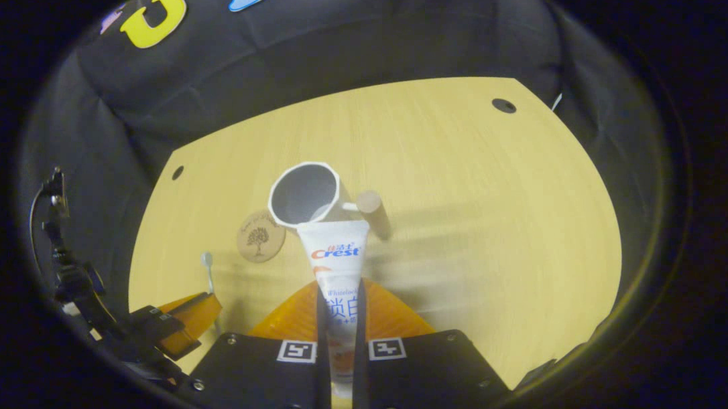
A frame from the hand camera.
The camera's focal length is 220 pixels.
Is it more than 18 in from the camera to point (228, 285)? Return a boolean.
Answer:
false
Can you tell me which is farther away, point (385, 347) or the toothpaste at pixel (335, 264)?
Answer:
toothpaste at pixel (335, 264)
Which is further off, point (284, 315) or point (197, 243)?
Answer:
point (197, 243)
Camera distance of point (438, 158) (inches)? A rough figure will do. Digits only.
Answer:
12
